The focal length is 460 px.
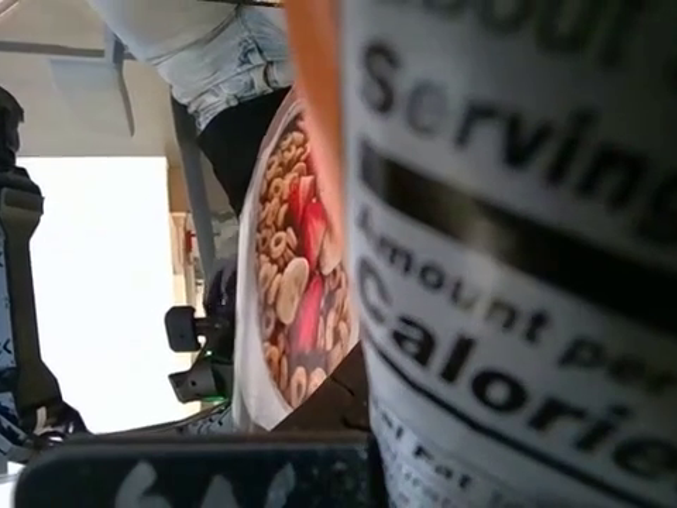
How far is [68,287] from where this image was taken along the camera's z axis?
2.131 m

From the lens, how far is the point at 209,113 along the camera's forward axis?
0.749 metres

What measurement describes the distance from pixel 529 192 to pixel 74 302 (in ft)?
7.941

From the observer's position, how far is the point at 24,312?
0.550m

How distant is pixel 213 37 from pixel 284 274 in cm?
62.4

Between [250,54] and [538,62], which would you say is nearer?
[538,62]

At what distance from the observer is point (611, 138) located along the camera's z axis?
1.67 inches

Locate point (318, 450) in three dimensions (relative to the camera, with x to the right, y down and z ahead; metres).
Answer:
(-0.002, 0.015, 0.035)

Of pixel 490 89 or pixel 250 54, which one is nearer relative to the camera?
pixel 490 89

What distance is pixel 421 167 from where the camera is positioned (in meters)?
0.053

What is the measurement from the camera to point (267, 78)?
700 millimetres

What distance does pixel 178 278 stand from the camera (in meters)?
2.299

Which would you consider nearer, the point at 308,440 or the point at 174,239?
the point at 308,440

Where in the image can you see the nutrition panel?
[540,282]

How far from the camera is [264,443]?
3.5cm

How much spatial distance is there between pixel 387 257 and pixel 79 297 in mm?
2403

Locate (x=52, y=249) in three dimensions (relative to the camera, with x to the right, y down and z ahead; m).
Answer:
(-1.307, -0.022, 2.141)

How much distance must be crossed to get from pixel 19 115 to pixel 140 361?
1.838m
